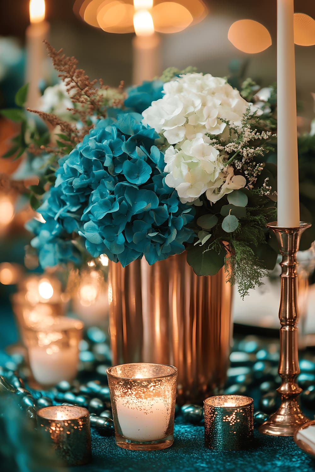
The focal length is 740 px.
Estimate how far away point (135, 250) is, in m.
0.757
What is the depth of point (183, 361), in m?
0.813
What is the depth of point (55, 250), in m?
0.876
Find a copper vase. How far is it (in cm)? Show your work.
Location: (173, 322)
Opposite edges: (119, 264), (224, 383)
Span in the image = sqrt((224 - 119)^2 + (383 - 264)^2) = 159 px
Real span ≈ 17.6 cm
Distance = focal length * real span / span in the image = 740 * 17.6 / 159 = 81.9 cm
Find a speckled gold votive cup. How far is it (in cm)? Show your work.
Location: (67, 432)
Opposite edges: (51, 406), (86, 463)
Span in the image = sqrt((86 - 51)^2 + (463 - 406)^2) = 67 px
Real span ≈ 6.0 cm
Distance = focal length * real span / span in the image = 740 * 6.0 / 67 = 66.3 cm
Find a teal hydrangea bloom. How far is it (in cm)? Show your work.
Location: (114, 199)
Opposite edges: (42, 264), (162, 155)
Span in the image = sqrt((162 - 42)^2 + (264 - 155)^2) = 162 px
Real span ≈ 16.6 cm
Distance = focal length * real span / span in the image = 740 * 16.6 / 162 = 75.8 cm
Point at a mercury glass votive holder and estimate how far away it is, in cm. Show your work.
Location: (143, 405)
Opposite edges: (140, 362), (147, 450)
Span in the image = sqrt((147 - 140)^2 + (450 - 362)^2) = 88 px
Real span ≈ 8.4 cm
Distance = focal length * real span / span in the image = 740 * 8.4 / 88 = 70.6 cm
